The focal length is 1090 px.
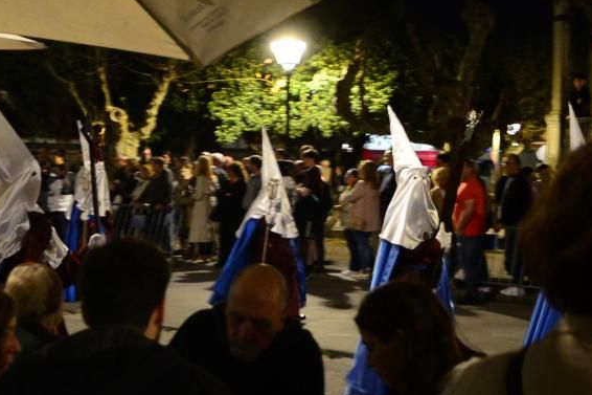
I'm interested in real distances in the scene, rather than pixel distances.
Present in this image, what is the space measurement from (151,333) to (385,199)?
13172 millimetres

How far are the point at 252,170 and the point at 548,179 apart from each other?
51.2 feet

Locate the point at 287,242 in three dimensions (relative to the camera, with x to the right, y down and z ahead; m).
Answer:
(-0.10, 0.46, 11.13)

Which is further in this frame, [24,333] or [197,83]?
[197,83]

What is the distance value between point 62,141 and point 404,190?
88.5 feet

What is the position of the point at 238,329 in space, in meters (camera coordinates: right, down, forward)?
(-0.23, 0.53, 4.38)

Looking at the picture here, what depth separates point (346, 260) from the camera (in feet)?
74.1

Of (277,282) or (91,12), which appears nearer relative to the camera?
(277,282)

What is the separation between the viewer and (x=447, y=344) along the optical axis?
3679 mm

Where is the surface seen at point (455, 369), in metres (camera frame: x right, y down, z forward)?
(0.51, 0.55, 3.61)

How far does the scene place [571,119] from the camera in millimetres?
9291

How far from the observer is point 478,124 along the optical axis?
741 centimetres

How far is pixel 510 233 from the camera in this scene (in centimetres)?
1650

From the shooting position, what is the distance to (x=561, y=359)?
1.70 m

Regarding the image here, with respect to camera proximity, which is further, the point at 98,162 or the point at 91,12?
the point at 98,162

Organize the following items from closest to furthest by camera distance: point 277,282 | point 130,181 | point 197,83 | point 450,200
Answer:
point 277,282
point 450,200
point 130,181
point 197,83

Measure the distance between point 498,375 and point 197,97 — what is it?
32.0 m

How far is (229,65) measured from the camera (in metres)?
30.2

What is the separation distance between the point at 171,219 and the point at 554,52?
27.9 feet

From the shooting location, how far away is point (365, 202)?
57.9 feet

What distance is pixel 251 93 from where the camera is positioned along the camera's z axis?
30.6m

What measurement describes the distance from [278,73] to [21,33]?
22808mm

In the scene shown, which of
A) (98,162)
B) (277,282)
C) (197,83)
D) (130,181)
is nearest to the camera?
(277,282)
